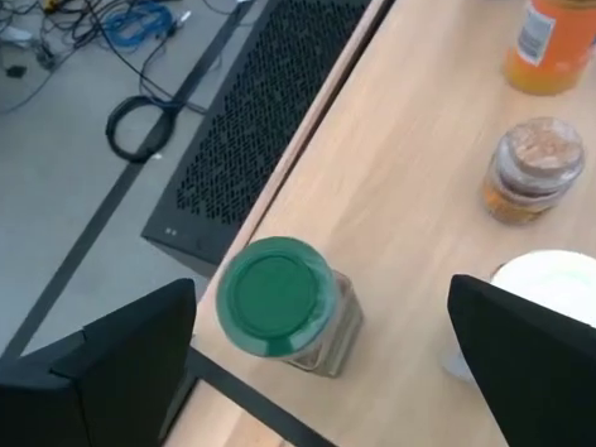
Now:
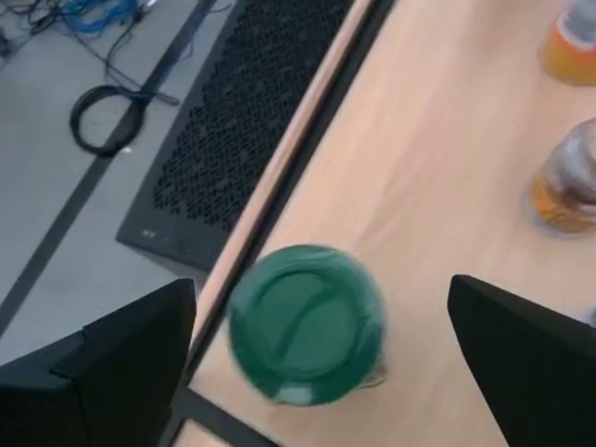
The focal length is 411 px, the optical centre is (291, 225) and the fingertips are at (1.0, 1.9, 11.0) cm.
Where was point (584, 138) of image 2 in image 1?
[511, 139]
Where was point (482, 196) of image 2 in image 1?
[443, 190]
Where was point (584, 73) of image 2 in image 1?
[534, 85]
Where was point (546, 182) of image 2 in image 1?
[490, 177]
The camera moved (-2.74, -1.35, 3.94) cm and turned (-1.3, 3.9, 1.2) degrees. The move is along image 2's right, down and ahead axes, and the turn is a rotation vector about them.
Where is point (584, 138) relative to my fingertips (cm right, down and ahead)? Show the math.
In image 1: (511, 139)
Lens distortion: small
With the camera's turn undone = (511, 139) rotated by (1.3, -3.9, -1.2) degrees = (475, 128)
Disparity in x = 475 - 584 = -109 px
Pixels from centre = 475 - 291 = 184 px
Depth = (focal length × move right - pixels from centre × move ahead) / disparity = (411 × (-2.74) - 184 × 3.94) / (-109) = (-1126.14 - 724.96) / (-109) = -1851.1 / (-109) = 17.0 cm
Right of the camera ≈ 12.3 cm
Down from the camera ≈ -3.7 cm
From the fingertips = (right, down, depth) - fingertips = (12.3, -3.7, 17.0) - (1.0, 1.9, 11.0) = (11.3, -5.6, 6.0) cm
Is that point where the fingertips would close? no
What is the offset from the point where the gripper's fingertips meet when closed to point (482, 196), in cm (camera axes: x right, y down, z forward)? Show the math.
In image 1: (443, 190)
Lens distortion: small
With the camera's turn undone = (443, 190) rotated by (1.3, -3.9, -1.2) degrees = (411, 179)
Disparity in x = 411 - 482 = -71 px
Pixels from centre = 411 - 291 = 120 px
Depth = (focal length × move right - pixels from centre × move ahead) / disparity = (411 × (-2.74) - 120 × 3.94) / (-71) = (-1126.14 - 472.8) / (-71) = -1598.94 / (-71) = 22.5 cm
Right of the camera = (x - centre x) × depth / focal length = (482 - 291) × 22.5 / 411 = 10.5 cm
Down from the camera = (y - centre y) × depth / focal length = (196 - 225) × 22.5 / 411 = -1.6 cm
From the fingertips = (right, down, depth) - fingertips = (10.5, -1.6, 22.5) - (1.0, 1.9, 11.0) = (9.5, -3.5, 11.5) cm
Is that point where the fingertips would close? no
